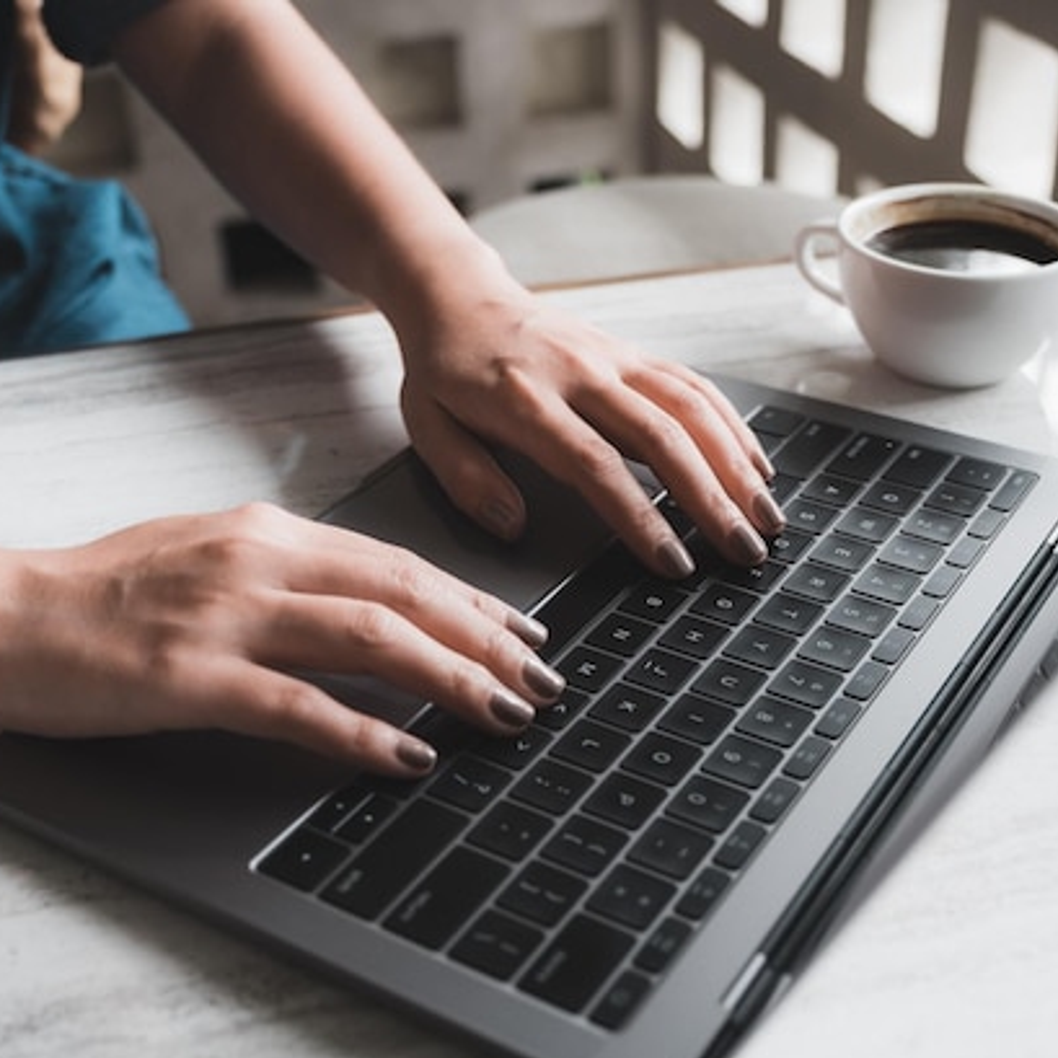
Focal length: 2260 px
The segment joining the white coffee cup at column 953, row 278 and the laptop keyboard at column 660, row 733 has a length of twenty-six centimetres.
The range from the camera to the white coffee cup is eighty-four centimetres.
Seen from the camera, the laptop keyboard lies at a depth of sixty-seven centimetres.
